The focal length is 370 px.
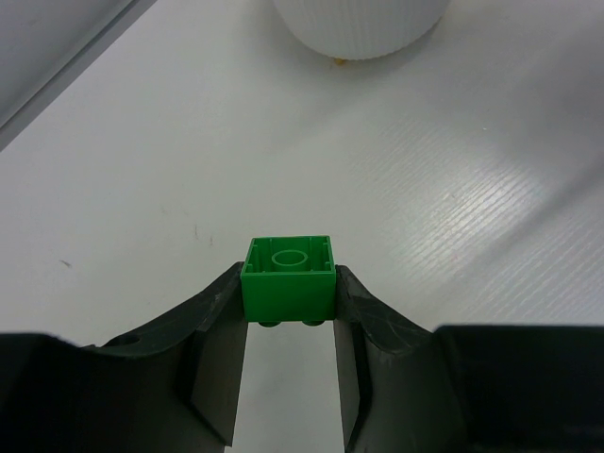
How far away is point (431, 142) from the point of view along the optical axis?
280mm

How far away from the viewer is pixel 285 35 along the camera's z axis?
1.059 feet

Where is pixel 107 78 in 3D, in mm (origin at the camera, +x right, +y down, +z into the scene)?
(-195, -151, 361)

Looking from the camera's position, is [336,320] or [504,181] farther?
[504,181]

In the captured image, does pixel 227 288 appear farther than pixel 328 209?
No

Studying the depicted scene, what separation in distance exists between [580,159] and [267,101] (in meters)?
0.24

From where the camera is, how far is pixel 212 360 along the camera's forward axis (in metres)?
0.09

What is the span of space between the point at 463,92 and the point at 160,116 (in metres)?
0.26

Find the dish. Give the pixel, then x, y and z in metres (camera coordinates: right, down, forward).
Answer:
(359, 24), at (0.037, -0.139, 0.245)

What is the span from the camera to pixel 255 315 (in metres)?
0.13

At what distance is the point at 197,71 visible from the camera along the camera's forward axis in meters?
0.34

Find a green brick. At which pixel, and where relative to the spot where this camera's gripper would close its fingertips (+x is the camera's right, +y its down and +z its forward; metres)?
(288,279), offset (0.000, 0.000, -0.024)

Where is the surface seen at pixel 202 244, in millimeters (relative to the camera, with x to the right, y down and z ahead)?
(-86, 11, 311)

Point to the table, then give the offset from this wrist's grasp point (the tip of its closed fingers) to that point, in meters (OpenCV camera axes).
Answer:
[142,189], offset (-0.141, -0.055, 0.183)

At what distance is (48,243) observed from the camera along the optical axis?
1.142 ft

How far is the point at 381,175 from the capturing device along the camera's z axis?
0.29 m

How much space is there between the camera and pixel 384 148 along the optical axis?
28.8 cm

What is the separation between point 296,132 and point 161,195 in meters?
0.13

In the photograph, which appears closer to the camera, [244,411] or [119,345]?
[119,345]

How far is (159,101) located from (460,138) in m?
0.27
